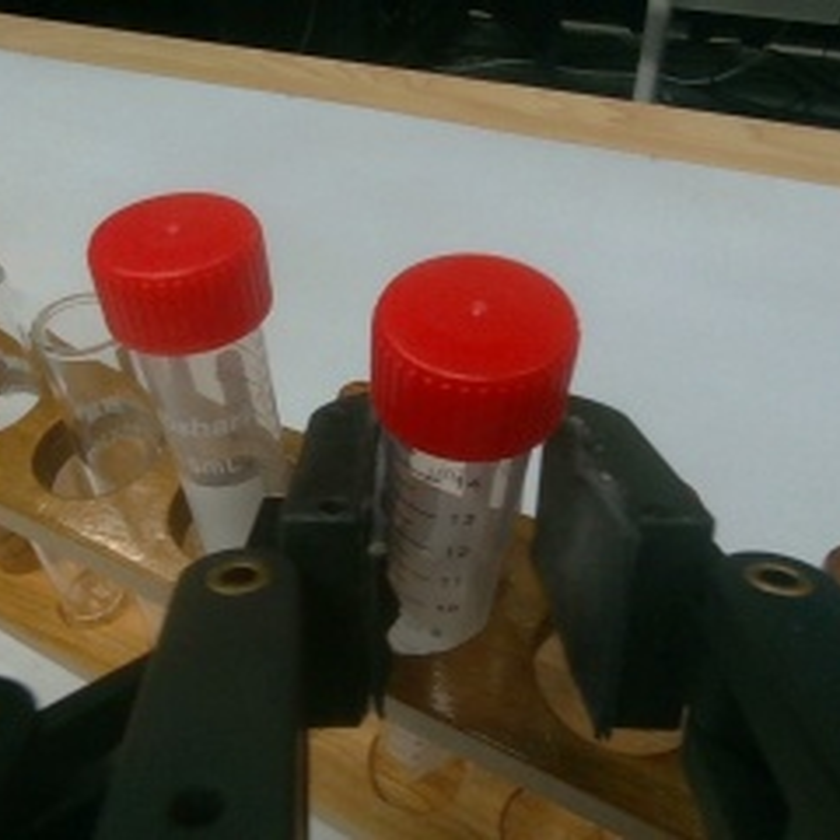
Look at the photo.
Before the grasp: does the red cap at 474,316 fit within a 0.3 inches grip aperture? Answer yes or no.
no

